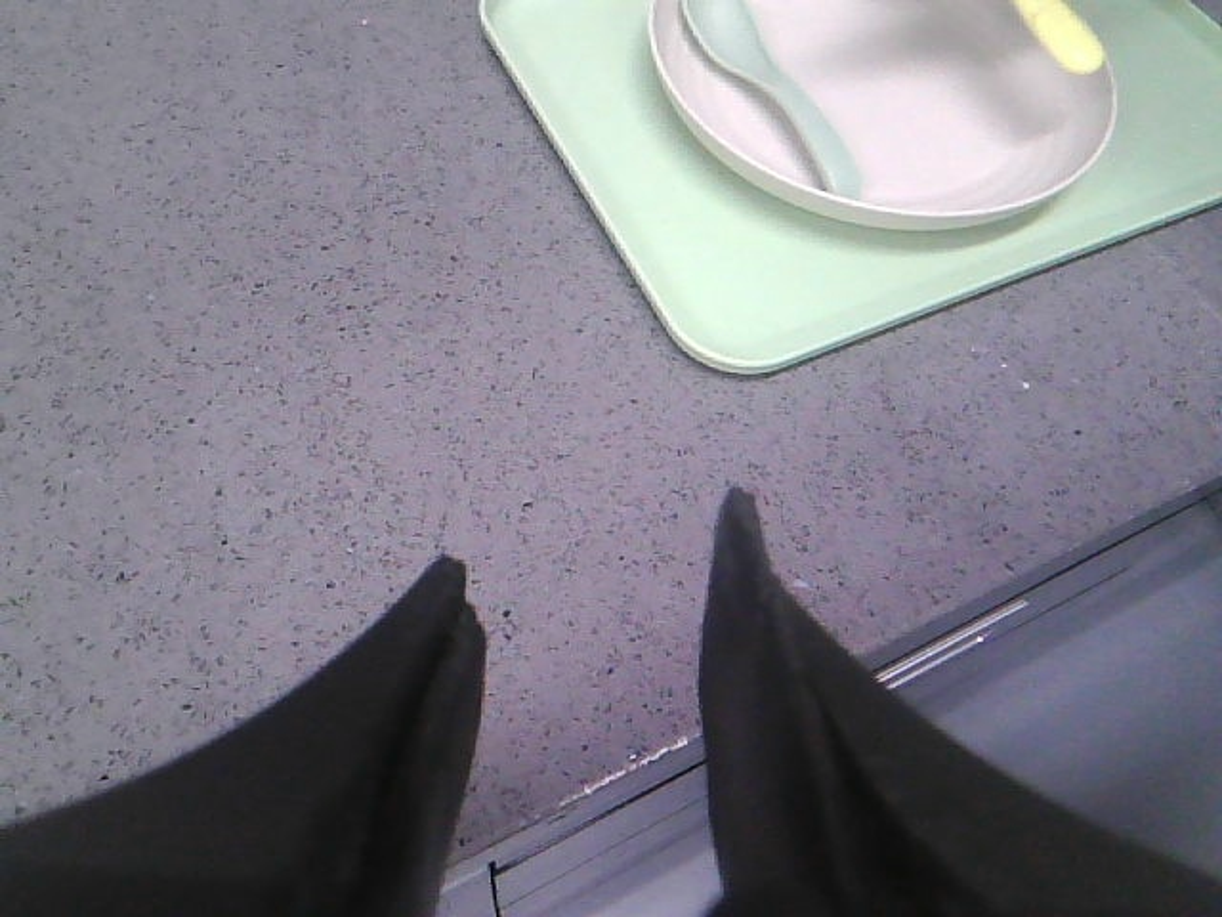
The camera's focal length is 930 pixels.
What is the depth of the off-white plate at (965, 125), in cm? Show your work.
True span ≈ 20.5 cm
Opposite edges: (680, 114), (1114, 114)
Apparent span = 1114 - 680 = 434 px
Depth = focal length · true span / apparent span = 930 · 20.5 / 434 = 43.9 cm
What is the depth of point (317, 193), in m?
0.414
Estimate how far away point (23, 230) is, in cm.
38.9
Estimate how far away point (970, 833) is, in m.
0.067
